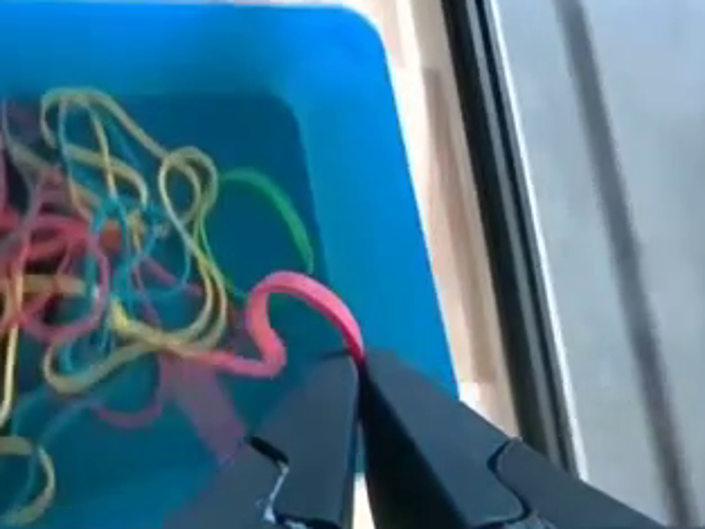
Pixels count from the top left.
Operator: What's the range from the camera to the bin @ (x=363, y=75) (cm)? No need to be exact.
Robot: 32 centimetres
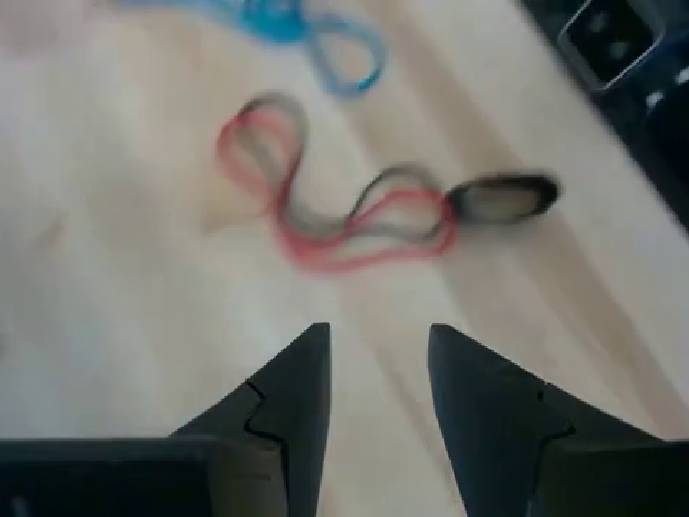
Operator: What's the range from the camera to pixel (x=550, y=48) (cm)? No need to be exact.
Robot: 28 centimetres
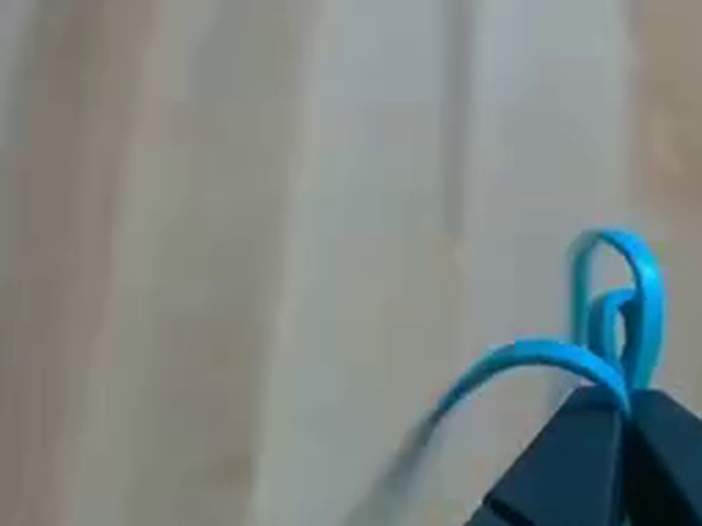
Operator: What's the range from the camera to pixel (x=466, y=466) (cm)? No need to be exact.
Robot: 22 centimetres
